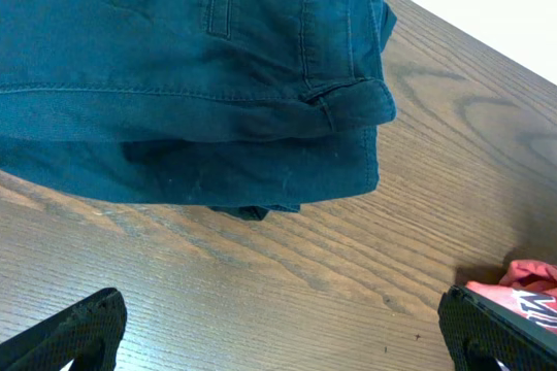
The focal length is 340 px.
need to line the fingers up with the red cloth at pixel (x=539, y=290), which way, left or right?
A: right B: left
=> A
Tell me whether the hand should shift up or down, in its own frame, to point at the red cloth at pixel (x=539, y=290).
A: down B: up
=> A
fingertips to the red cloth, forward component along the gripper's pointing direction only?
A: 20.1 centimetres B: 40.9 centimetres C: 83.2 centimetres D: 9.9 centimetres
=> A
